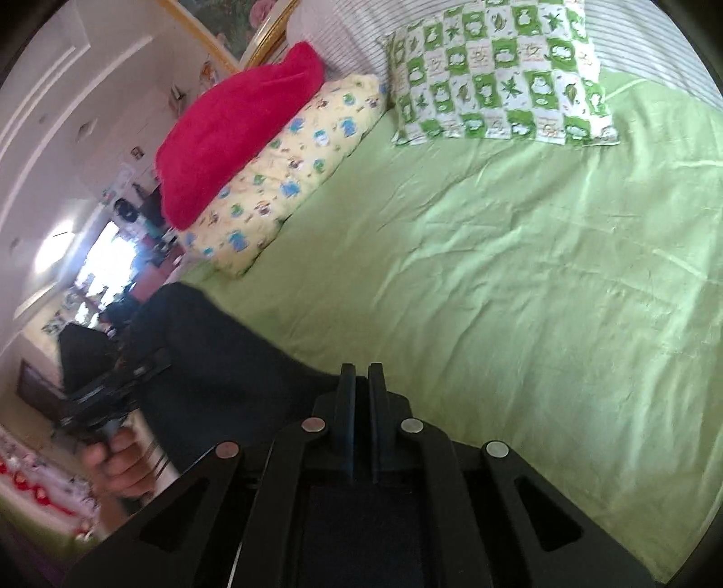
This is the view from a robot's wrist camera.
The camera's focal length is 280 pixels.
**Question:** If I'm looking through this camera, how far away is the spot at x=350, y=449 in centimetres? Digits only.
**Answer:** 7.2

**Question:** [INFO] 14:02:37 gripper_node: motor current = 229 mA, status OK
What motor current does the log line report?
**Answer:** 229 mA

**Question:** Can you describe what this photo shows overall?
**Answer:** A black gripper is held over a bed covered in light green fabric, with several pillows near the far edge. On the left, a hand holds another dark device, and a room with a bright window is visible behind it. The view is tilted and curved at the edges.

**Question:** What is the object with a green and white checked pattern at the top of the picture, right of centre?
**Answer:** A pillow

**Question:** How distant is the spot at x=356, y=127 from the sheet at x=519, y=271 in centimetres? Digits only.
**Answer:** 42.1

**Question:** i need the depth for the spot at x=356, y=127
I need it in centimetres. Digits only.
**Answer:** 45.5

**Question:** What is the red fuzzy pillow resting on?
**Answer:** The red pillow is resting on a cream pillow with a colourful print.

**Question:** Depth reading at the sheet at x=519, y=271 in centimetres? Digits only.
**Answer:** 19.0

